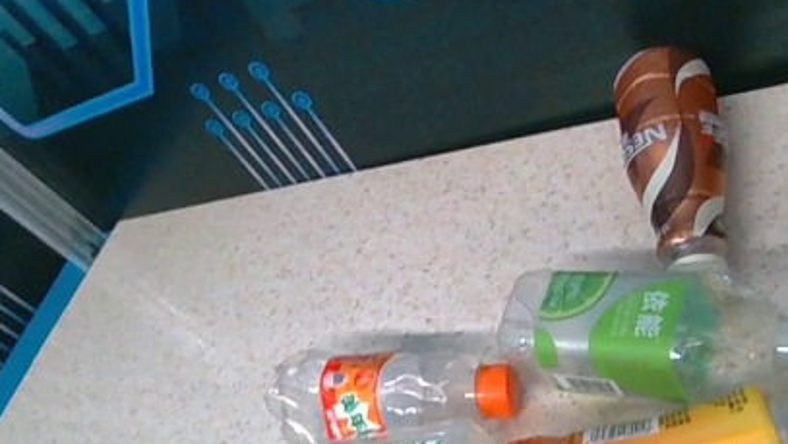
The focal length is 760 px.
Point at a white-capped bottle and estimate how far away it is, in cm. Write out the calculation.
Location: (666, 336)
Edge pixels: (671, 400), (674, 274)
Size in pixels = √((674 − 671)² + (400 − 274)²) = 126 px
Actual size ≈ 6.1 cm
Depth = focal length × actual size ÷ size in pixels = 760 × 6.1 ÷ 126 = 36.8 cm
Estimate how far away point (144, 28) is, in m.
0.628
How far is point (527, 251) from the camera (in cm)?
51.1
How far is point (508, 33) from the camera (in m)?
0.524
